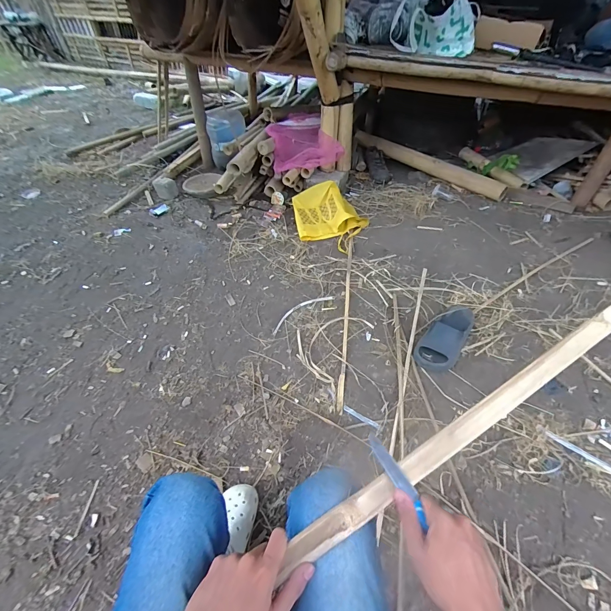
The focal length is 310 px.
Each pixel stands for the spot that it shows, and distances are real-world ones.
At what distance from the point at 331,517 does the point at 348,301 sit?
0.883 m

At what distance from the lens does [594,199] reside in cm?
141.2

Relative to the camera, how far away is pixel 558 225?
137.4cm

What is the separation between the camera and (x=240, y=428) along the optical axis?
91.0cm

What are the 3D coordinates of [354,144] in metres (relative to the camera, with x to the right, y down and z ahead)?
(0.303, -0.991, 1.903)

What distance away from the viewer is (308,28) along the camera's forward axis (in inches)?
44.17

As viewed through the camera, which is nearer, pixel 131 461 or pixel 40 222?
pixel 131 461

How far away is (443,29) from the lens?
116.6cm

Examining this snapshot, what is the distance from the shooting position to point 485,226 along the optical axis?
4.606 feet

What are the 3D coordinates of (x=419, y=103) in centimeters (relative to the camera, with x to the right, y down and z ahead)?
(74.2, -131.4, 201.1)

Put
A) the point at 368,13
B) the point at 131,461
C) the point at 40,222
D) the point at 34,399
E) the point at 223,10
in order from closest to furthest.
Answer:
1. the point at 131,461
2. the point at 34,399
3. the point at 223,10
4. the point at 368,13
5. the point at 40,222

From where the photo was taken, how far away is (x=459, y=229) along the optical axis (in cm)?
141.0

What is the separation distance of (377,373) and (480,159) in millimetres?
1424

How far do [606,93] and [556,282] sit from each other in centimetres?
65.5

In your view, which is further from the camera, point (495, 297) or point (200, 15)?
point (200, 15)

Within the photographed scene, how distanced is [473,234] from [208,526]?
4.727ft

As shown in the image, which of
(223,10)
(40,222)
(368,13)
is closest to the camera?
(223,10)

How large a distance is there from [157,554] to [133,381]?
0.767m

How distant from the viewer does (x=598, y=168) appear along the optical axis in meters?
1.366

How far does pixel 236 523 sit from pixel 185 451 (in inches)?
10.04

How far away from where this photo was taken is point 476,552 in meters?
0.325

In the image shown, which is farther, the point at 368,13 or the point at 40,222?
the point at 40,222

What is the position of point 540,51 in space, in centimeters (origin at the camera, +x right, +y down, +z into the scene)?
(92.7, -100.1, 122.0)
